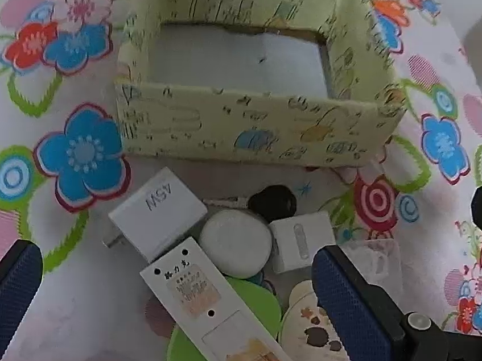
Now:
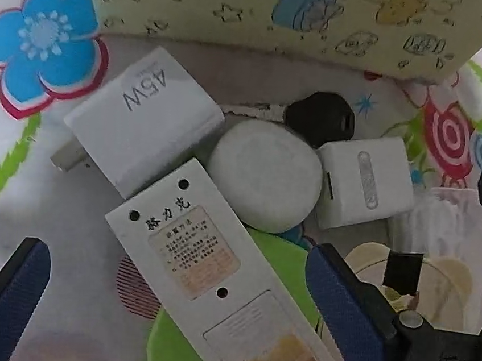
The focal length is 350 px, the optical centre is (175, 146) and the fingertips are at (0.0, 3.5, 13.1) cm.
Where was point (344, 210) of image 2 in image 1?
[285, 262]
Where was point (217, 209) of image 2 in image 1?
[205, 265]
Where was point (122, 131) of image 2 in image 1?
[145, 222]
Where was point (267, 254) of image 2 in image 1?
[237, 290]
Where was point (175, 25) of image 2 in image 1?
[174, 151]
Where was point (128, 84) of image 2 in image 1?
[148, 194]
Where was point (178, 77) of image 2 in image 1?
[179, 188]
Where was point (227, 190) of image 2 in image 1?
[211, 254]
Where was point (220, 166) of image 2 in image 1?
[206, 239]
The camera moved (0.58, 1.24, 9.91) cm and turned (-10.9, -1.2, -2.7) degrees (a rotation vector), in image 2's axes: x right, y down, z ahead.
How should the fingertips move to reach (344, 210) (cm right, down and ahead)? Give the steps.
Same point in image 1: (285, 262)
Lens distortion: large, but it has little effect on this depth
With the camera's turn undone = (285, 262) rotated by (10.9, 1.2, 2.7) degrees = (284, 197)
Disparity in x = 284 − 344 = -60 px
Pixels from centre = 284 − 175 = 109 px
Depth = (focal length × move right − pixels from centre × move ahead) / disparity = (350 × 0.58 − 109 × 9.91) / (-60) = (203 − 1080.19) / (-60) = -877.19 / (-60) = 14.6 cm
Right of the camera ≈ 7.8 cm
Down from the camera ≈ 3.0 cm
From the fingertips = (right, down, depth) − fingertips = (7.8, 3.0, 14.6) − (0.0, 3.5, 13.1) = (7.8, -0.5, 1.5) cm
Between the fingers? no
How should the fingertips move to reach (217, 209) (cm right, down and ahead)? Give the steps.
Same point in image 1: (205, 265)
Lens distortion: too large to triangulate
Depth by eye ≈ 13.3 cm
Right of the camera = (x − centre x) × depth / focal length = (217 − 175) × 13.3 / 350 = 1.6 cm
Down from the camera = (y − centre y) × depth / focal length = (209 − 146) × 13.3 / 350 = 2.4 cm
From the fingertips = (right, down, depth) − fingertips = (1.6, 2.4, 13.3) − (0.0, 3.5, 13.1) = (1.6, -1.1, 0.2) cm
Between the fingers? yes
